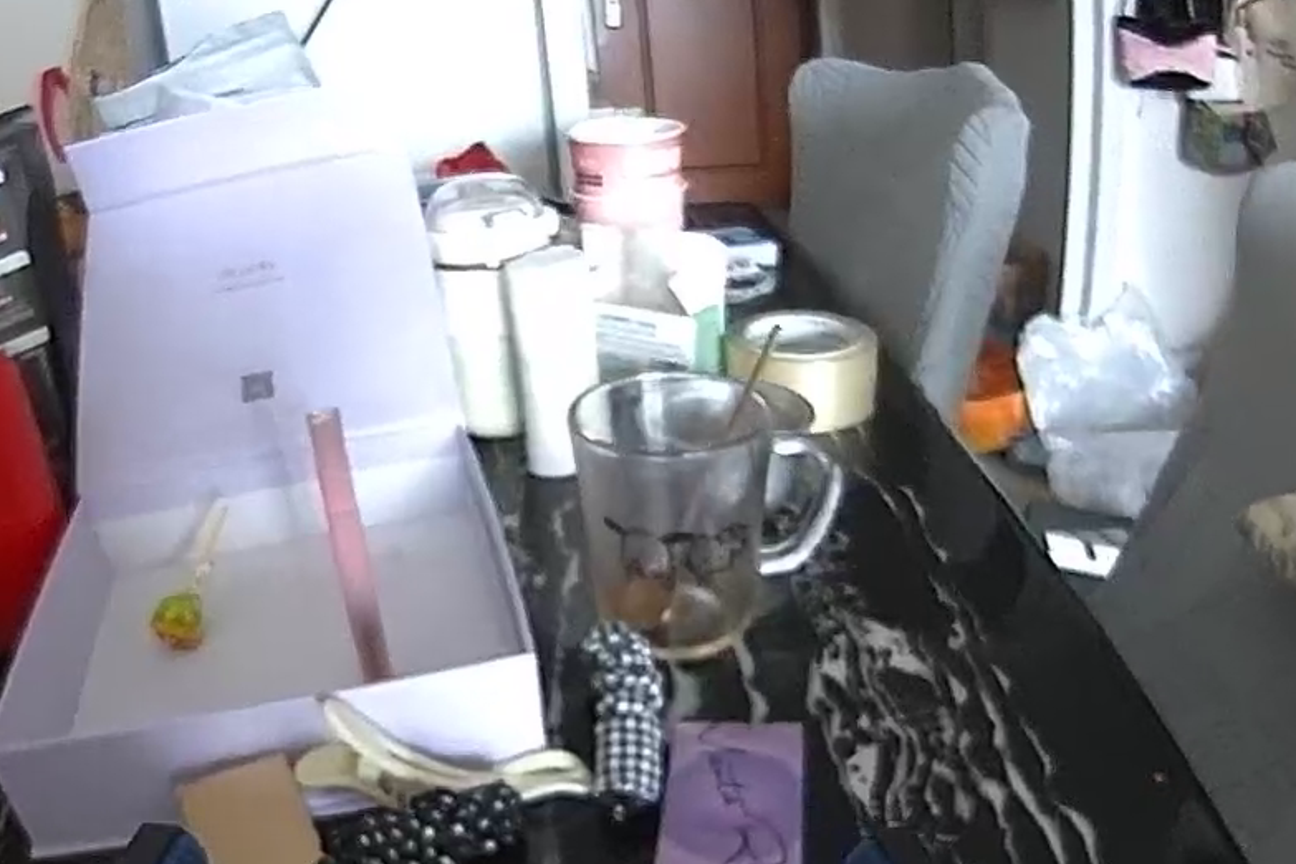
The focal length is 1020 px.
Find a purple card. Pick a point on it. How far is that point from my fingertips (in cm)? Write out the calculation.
Where the fingertips would meet: at (536, 841), depth ≈ 12.9 cm
Purple card: at (737, 778), depth ≈ 36.6 cm
Ahead = object depth − fingertip depth = 36.6 − 12.9 = 23.7 cm
Right of the fingertips ≈ 7.6 cm
Down from the fingertips ≈ 4.4 cm
Total distance = √(ahead² + right² + down²) = √(23.7² + 7.6² + 4.4²) = 25.3 cm
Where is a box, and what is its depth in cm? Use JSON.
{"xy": [260, 285], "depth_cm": 59.1}
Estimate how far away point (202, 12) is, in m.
1.063
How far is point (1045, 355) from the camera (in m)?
1.863
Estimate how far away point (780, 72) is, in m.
3.699
